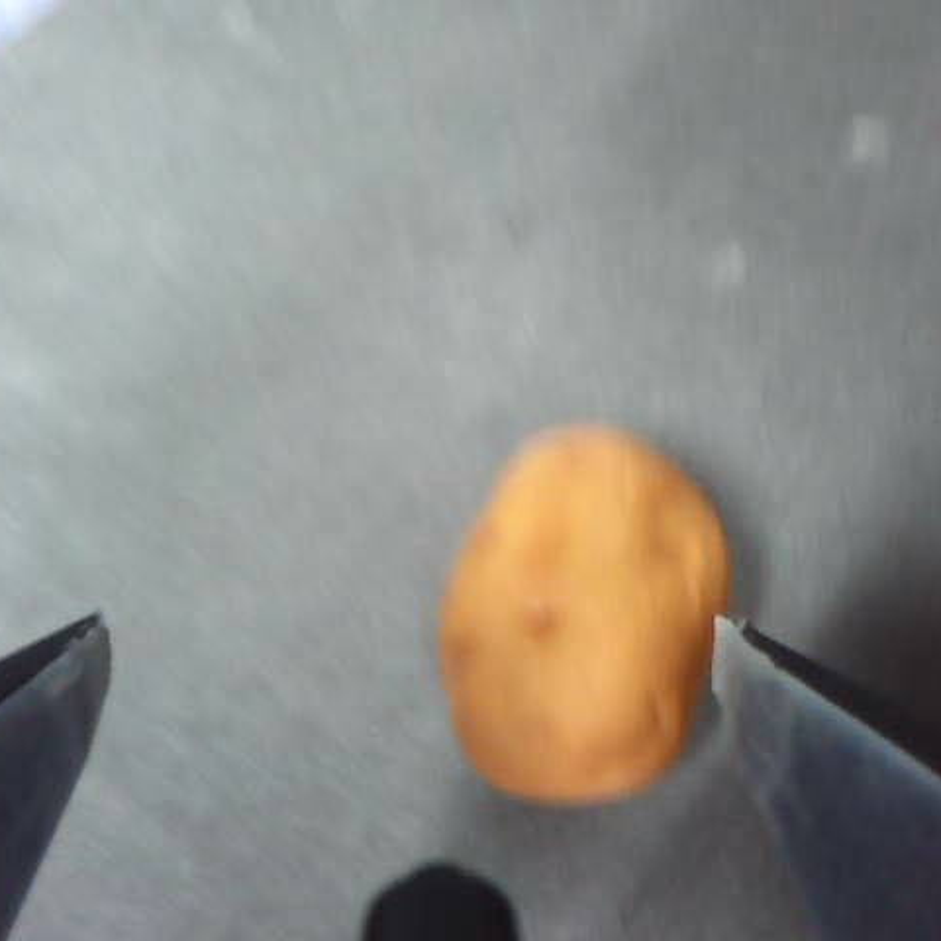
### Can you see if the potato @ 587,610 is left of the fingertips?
No

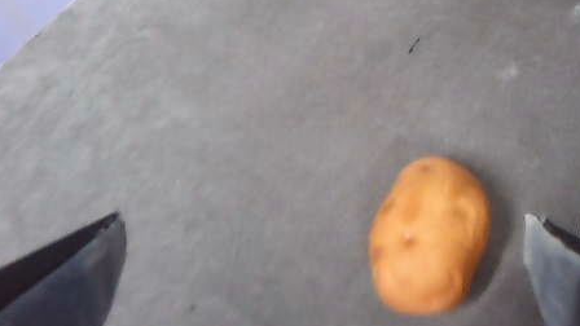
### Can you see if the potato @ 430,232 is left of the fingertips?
No

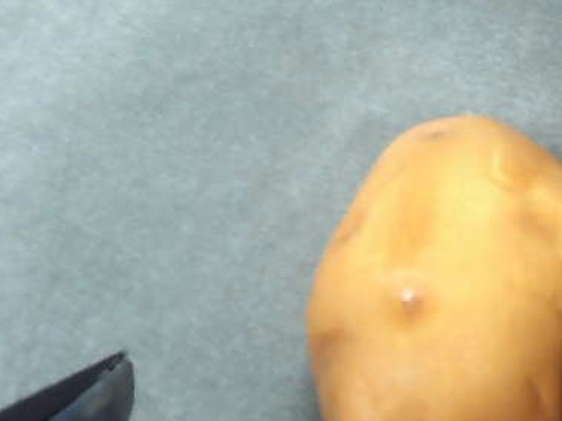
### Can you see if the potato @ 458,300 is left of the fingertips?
No

